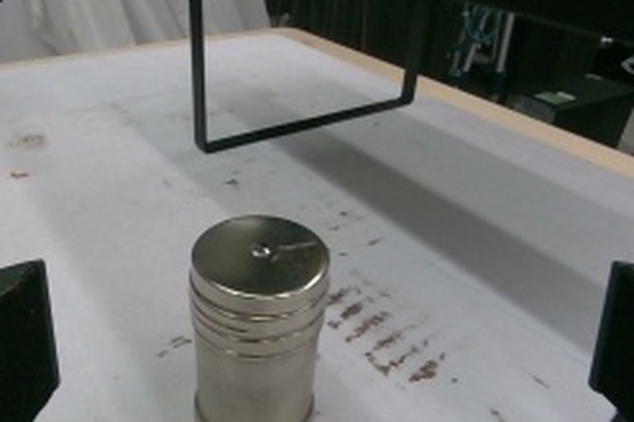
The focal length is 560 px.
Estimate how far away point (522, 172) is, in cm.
38.6
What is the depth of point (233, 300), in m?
0.146
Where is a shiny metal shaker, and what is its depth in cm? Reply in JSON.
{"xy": [256, 292], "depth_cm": 14.6}
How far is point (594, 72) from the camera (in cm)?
277.2
